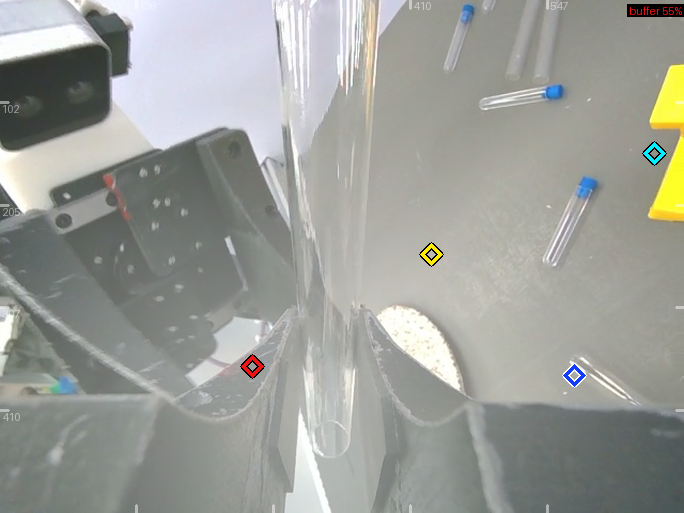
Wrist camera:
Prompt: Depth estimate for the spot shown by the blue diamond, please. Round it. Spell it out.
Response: thirty-five centimetres

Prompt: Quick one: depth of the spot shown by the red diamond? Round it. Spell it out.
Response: nine centimetres

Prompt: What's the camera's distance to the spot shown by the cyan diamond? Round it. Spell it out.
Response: thirty-four centimetres

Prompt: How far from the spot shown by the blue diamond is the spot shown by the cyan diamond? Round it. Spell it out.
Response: twenty centimetres

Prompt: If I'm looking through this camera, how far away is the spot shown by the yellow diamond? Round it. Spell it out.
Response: forty-eight centimetres

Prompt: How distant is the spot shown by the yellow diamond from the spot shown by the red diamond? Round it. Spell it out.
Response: forty-one centimetres

